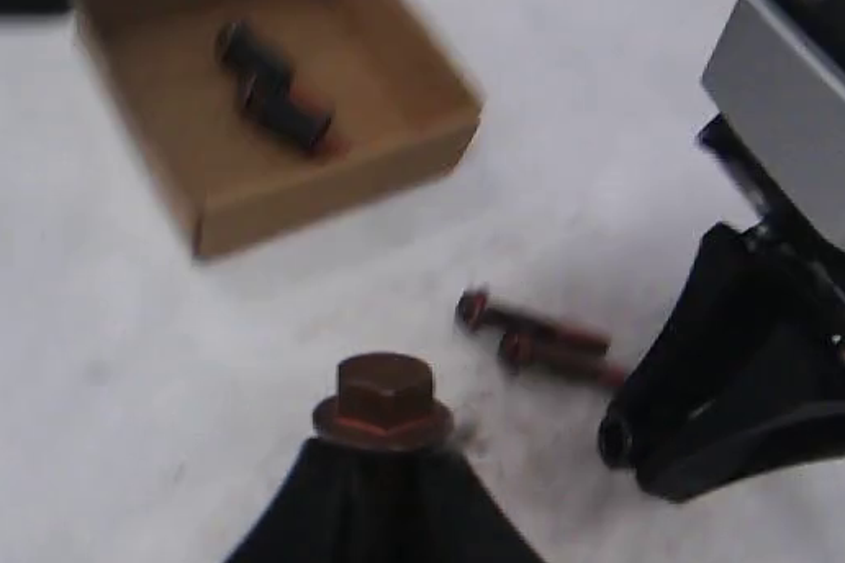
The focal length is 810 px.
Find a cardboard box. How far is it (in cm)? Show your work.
Pixel: (153, 4)
Endpoints: (124, 116), (408, 12)
Span in the image = √((408 - 124)² + (116 - 12)²) = 302 px
True span ≈ 16.1 cm
Depth = focal length × true span / span in the image = 810 × 16.1 / 302 = 43.2 cm
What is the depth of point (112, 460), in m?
0.300
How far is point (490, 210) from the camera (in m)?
0.401
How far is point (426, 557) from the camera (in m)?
0.093
